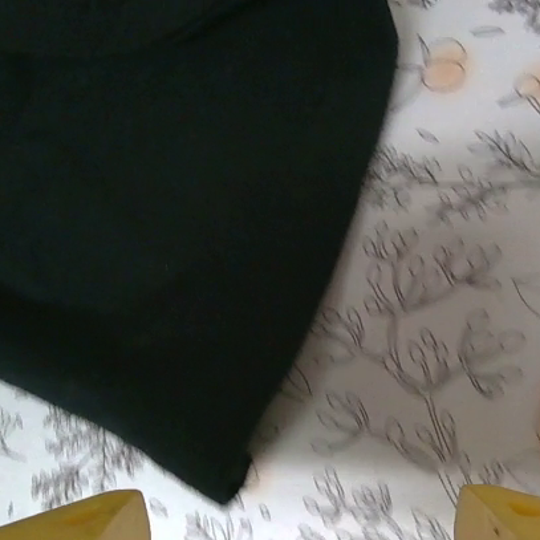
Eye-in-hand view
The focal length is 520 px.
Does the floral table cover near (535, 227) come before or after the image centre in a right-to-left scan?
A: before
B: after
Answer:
A
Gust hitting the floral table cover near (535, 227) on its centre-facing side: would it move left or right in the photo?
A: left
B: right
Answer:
B
